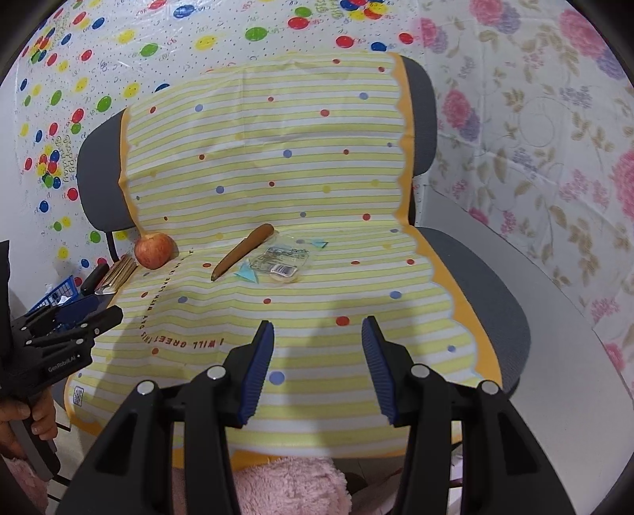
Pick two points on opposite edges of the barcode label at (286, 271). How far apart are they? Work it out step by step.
True span ≈ 3.6 cm
Opposite edges: (271, 268), (295, 273)
Span in the image = √((295 − 271)² + (273 − 268)²) = 25 px
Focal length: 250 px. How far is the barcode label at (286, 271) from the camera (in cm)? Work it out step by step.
Distance = focal length × true span ÷ span in the image = 250 × 3.6 ÷ 25 = 36.0 cm
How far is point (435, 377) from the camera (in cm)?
7.1
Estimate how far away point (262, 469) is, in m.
0.154
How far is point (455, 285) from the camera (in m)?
0.286
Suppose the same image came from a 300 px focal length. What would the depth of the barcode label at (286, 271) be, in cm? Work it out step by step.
Distance = focal length × true span ÷ span in the image = 300 × 3.6 ÷ 25 = 43.2 cm
